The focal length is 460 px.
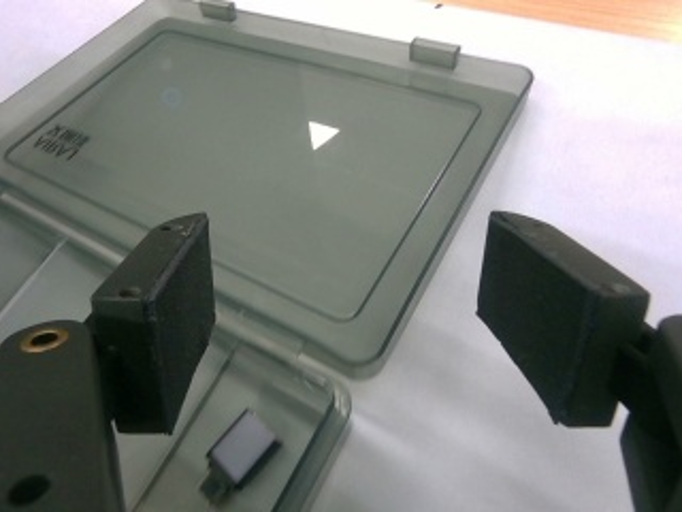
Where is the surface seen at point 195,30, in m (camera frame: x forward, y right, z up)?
(0.243, -0.078, 0.120)

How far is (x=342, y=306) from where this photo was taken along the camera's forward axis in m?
0.156

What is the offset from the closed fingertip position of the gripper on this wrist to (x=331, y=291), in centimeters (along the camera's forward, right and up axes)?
(4.7, -0.6, -0.6)

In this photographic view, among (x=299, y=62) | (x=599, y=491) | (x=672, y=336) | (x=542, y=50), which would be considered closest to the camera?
(x=672, y=336)

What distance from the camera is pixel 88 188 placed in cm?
19.7

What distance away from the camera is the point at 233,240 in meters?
0.176

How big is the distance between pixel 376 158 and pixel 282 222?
4.5 cm

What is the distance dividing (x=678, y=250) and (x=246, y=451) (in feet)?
0.475

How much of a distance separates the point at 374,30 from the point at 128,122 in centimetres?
12.5

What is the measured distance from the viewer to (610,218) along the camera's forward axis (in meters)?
0.157

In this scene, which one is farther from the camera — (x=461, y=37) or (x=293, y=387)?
(x=461, y=37)

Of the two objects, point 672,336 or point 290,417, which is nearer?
point 672,336

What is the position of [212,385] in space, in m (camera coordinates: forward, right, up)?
(0.149, -0.042, -0.042)

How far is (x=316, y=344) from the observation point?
0.496 ft

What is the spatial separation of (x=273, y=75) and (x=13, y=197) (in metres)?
0.121

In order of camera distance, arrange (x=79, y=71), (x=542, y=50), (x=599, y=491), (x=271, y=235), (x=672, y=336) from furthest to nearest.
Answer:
1. (x=79, y=71)
2. (x=542, y=50)
3. (x=271, y=235)
4. (x=599, y=491)
5. (x=672, y=336)

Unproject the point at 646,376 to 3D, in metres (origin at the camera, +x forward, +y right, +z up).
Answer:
(0.069, 0.044, -0.017)

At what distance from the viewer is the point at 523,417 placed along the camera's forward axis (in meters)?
0.134

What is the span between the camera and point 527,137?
0.177 m

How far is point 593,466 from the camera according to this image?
0.126m

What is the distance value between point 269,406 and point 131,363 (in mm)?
82

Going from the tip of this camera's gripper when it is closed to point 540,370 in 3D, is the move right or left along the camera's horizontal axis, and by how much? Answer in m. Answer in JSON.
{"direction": "right", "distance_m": 0.033}

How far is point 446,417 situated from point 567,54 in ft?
0.502

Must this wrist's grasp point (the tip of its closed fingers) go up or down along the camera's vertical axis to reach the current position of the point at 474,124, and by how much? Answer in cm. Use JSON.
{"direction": "up", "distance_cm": 5.7}

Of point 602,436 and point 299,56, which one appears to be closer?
point 602,436

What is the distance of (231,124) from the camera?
20.5cm

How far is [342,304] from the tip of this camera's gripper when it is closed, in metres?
0.045
